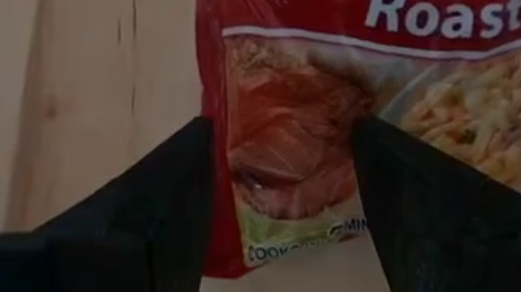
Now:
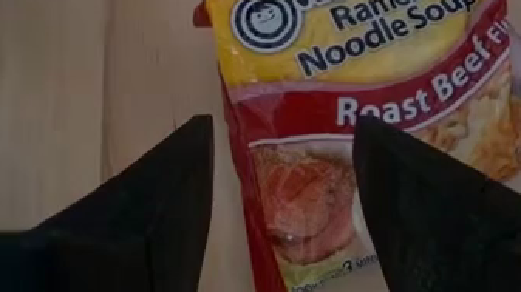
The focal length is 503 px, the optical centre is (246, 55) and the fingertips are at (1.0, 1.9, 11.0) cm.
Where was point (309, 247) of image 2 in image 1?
[287, 195]
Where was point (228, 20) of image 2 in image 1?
out of view
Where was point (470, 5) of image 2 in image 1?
out of view
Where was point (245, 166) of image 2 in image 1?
[212, 62]
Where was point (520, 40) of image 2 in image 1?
out of view
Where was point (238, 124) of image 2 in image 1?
out of view
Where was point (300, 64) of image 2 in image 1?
out of view
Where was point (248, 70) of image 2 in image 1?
out of view
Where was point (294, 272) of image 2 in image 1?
[258, 225]
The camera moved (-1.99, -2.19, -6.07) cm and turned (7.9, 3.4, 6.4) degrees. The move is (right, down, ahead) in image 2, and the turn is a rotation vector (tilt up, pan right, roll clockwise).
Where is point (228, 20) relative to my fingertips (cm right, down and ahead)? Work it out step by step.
In image 1: out of view, so can't triangulate
Depth by eye ≈ 17.0 cm
Right of the camera = (x - centre x) × depth / focal length = (228 - 246) × 17.0 / 503 = -0.6 cm
Down from the camera = (y - centre y) × depth / focal length = (20 - 55) × 17.0 / 503 = -1.2 cm
Offset = (right, down, depth) - fingertips = (-0.6, -1.2, 17.0) - (1.0, 1.9, 11.0) = (-1.6, -3.1, 6.0) cm
Would closing now pinch that exact spot? no
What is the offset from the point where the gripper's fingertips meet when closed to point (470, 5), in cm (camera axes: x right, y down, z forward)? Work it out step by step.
In image 1: out of view, so can't triangulate
Depth by eye ≈ 17.9 cm
Right of the camera = (x - centre x) × depth / focal length = (470 - 246) × 17.9 / 503 = 8.0 cm
Down from the camera = (y - centre y) × depth / focal length = (5 - 55) × 17.9 / 503 = -1.8 cm
Offset = (right, down, depth) - fingertips = (8.0, -1.8, 17.9) - (1.0, 1.9, 11.0) = (7.0, -3.7, 6.9) cm
Would closing now pinch that exact spot? no
